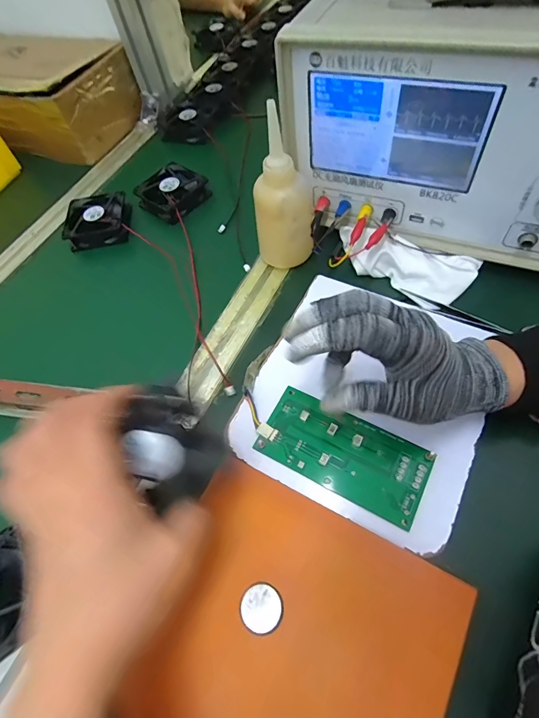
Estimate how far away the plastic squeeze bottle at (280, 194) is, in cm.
38.8
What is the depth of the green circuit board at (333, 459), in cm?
31.0
